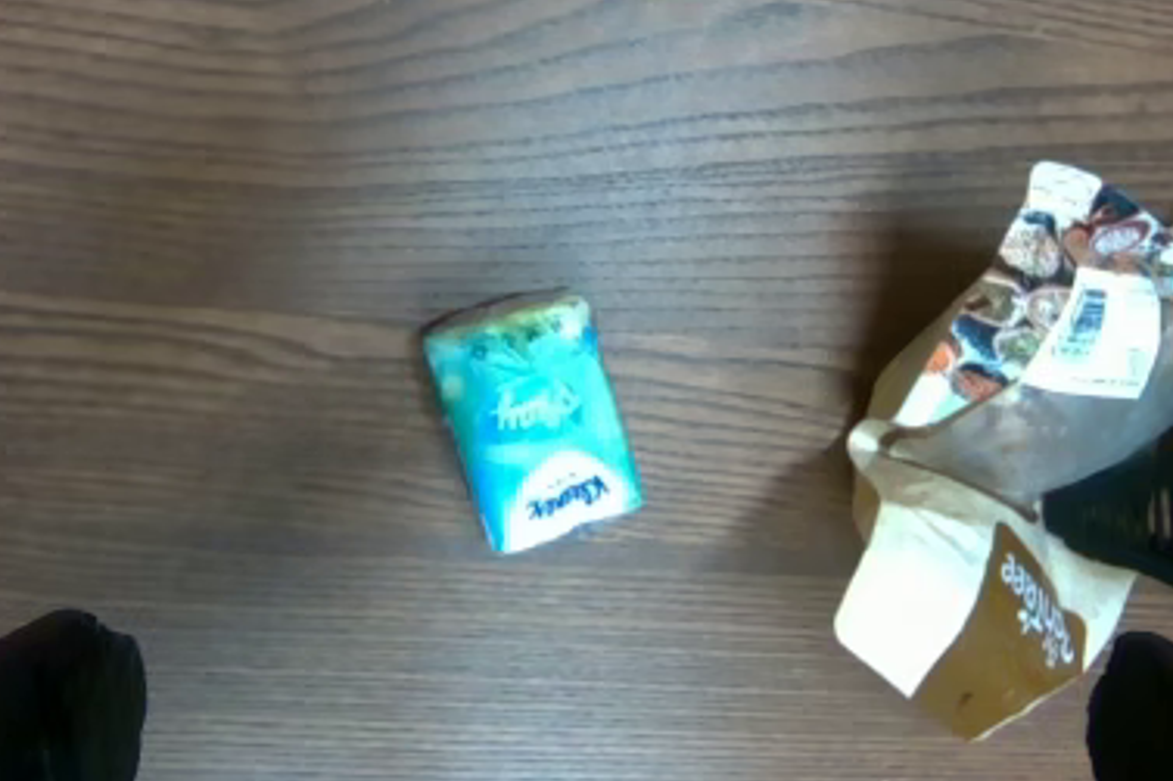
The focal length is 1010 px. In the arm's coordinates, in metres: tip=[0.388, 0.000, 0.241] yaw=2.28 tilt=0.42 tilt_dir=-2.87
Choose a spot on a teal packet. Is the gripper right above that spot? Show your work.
Teal packet: at (518, 365)
Going straight down, the gripper lands at: (471, 376)
Offset right in the picture: about 0.014 m
Offset up in the picture: about 0.002 m
Picture right, in the arm's axes = (cos(yaw), sin(yaw)) = (cos(2.28), sin(2.28)) = (-0.651, 0.759)
Picture up, in the arm's axes = (-sin(yaw), cos(yaw)) = (-0.759, -0.651)
Move = offset right * picture right + offset up * picture up = 0.014 * (-0.651, 0.759) + 0.002 * (-0.759, -0.651) = (-0.011, 0.009) m
Goal = tip + move = (0.388, 0.000) + (-0.011, 0.009) = (0.377, 0.009) m
Length of the move = sqrt((-0.011)^2 + 0.009^2) = 0.014 m
Lined up (within 0.02 m)? 0.014 < 0.02, so yes
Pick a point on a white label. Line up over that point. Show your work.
White label: at (1096, 350)
Going straight down, the gripper lands at: (471, 376)
Offset right in the picture: about 0.201 m
Offset up in the picture: about 0.008 m
Picture right, in the arm's axes = (cos(yaw), sin(yaw)) = (cos(2.28), sin(2.28)) = (-0.651, 0.759)
Picture up, in the arm's axes = (-sin(yaw), cos(yaw)) = (-0.759, -0.651)
Move = offset right * picture right + offset up * picture up = 0.201 * (-0.651, 0.759) + 0.008 * (-0.759, -0.651) = (-0.137, 0.147) m
Goal = tip + move = (0.388, 0.000) + (-0.137, 0.147) = (0.251, 0.147) m
Length of the move = sqrt((-0.137)^2 + 0.147^2) = 0.201 m
Lined up already (within 0.02 m)? 0.201 >= 0.02, so no
